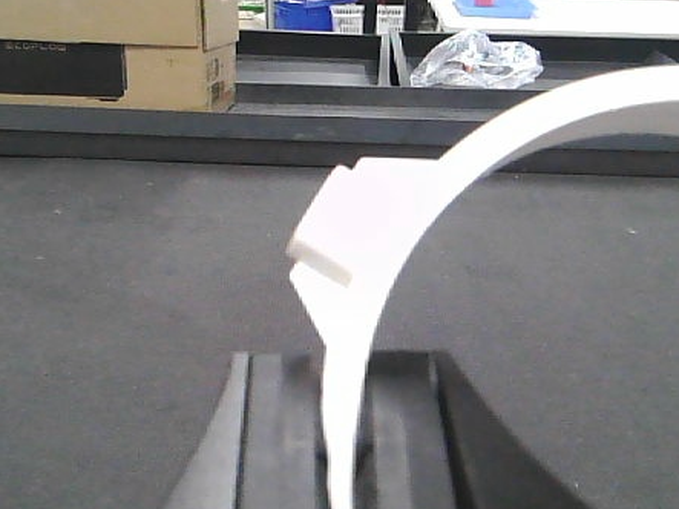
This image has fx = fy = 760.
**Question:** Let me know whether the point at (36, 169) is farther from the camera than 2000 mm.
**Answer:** nope

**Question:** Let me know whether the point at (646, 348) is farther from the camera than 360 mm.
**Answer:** yep

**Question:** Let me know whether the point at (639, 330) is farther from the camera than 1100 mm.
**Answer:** nope

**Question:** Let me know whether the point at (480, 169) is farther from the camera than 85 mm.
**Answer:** yep

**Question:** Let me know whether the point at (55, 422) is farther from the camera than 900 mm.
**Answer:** nope

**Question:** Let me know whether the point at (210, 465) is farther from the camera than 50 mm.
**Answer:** yep

